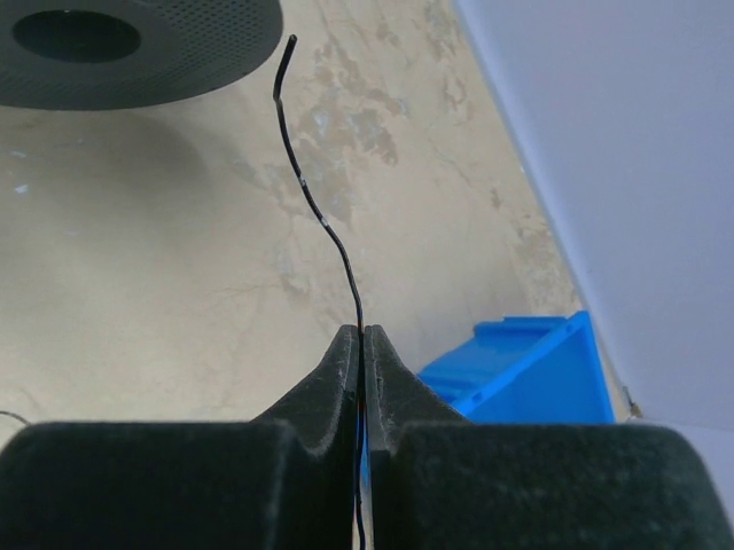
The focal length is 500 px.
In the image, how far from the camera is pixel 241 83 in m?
0.401

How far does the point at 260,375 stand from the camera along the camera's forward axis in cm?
39.3

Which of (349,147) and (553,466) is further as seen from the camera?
(349,147)

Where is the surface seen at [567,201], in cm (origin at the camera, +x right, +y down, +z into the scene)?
(25.8, -9.5, 64.3)

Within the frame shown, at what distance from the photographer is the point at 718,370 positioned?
63.2 cm

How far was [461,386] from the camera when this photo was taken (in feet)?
1.298

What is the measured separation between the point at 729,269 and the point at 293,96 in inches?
20.08

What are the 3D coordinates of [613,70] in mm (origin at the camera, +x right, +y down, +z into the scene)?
(258, -215, 522)

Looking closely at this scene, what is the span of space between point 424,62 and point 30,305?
42.4cm

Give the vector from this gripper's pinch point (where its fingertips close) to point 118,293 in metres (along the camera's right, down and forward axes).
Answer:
(-0.167, -0.005, 0.187)

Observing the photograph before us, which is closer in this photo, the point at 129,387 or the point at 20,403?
the point at 20,403

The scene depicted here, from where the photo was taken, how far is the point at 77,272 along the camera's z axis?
0.323m

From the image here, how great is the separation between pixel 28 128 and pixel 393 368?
0.322m

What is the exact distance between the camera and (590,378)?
481 millimetres

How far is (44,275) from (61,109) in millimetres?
107

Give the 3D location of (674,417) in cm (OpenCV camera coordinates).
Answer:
(45.1, 20.9, 72.0)

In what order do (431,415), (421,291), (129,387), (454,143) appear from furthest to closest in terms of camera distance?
(454,143)
(421,291)
(129,387)
(431,415)

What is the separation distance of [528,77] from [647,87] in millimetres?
131

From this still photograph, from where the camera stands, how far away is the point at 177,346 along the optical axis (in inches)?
14.05

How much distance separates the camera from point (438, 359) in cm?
50.2

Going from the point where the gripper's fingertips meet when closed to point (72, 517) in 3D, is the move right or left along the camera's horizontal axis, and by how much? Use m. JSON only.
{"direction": "left", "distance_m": 0.016}

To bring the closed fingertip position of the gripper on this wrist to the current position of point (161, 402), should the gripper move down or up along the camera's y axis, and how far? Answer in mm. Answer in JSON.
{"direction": "down", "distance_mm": 72}

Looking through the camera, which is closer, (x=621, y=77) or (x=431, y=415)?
(x=431, y=415)

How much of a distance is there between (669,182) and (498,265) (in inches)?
8.11

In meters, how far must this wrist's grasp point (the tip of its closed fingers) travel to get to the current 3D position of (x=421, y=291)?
0.354

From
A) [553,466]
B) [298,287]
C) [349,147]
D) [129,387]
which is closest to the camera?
[553,466]

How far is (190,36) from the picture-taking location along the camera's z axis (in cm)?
25.5
